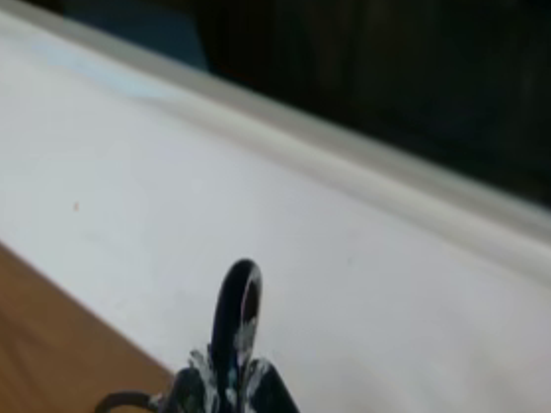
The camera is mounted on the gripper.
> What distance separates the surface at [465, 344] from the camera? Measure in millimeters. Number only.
499
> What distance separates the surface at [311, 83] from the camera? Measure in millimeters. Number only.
559
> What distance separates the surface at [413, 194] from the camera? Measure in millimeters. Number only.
485
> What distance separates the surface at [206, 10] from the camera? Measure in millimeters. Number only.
583
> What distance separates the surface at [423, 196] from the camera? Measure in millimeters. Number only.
482
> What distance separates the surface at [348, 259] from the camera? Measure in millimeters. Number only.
533
